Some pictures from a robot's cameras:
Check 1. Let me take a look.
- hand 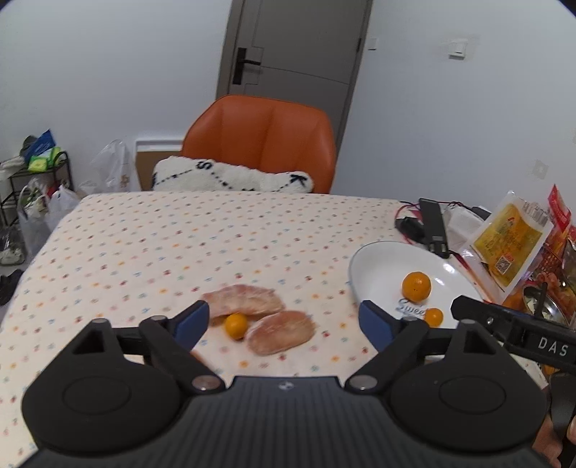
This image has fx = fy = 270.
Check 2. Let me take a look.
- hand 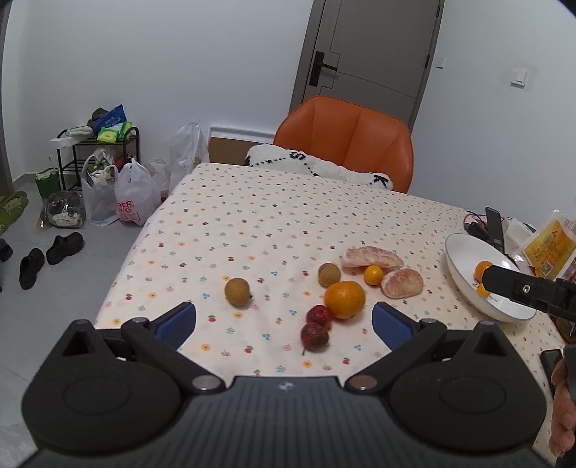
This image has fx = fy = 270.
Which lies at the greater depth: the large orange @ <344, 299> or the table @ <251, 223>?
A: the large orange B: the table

B

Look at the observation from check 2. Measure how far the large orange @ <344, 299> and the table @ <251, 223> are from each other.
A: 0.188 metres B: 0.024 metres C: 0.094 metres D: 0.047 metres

A

